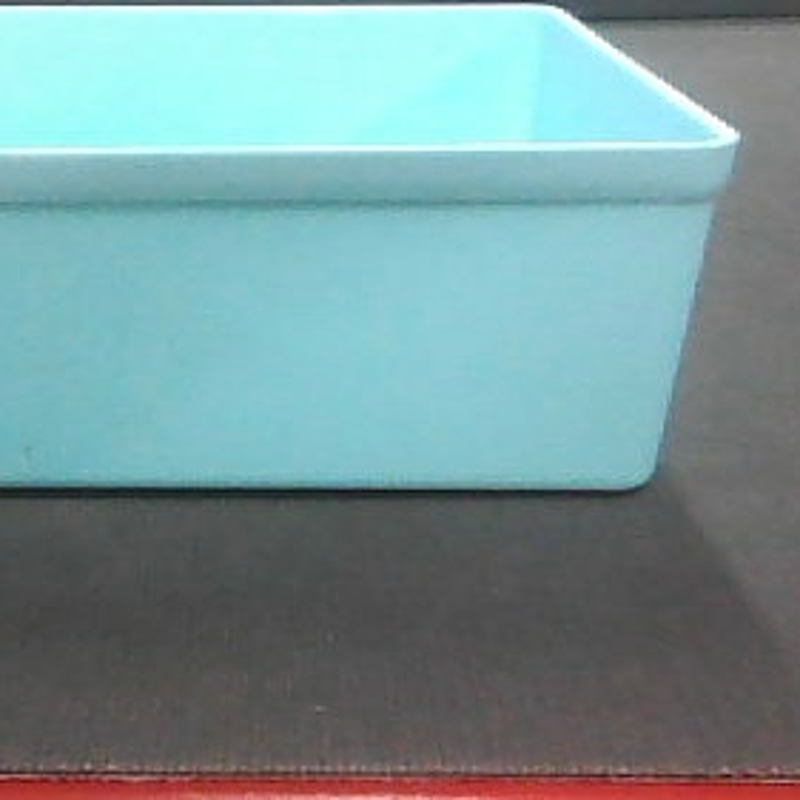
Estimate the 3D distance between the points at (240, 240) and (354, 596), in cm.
9.6
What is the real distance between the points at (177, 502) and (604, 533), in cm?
11.6
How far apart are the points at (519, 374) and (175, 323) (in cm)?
9.3
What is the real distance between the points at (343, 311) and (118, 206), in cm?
6.5
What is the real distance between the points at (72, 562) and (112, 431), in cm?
4.1
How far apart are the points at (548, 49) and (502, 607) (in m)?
0.298
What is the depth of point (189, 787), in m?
0.285
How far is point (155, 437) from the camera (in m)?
0.388
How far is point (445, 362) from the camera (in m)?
0.373
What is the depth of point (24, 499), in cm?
39.4
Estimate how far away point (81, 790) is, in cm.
28.5
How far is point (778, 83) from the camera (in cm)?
87.4
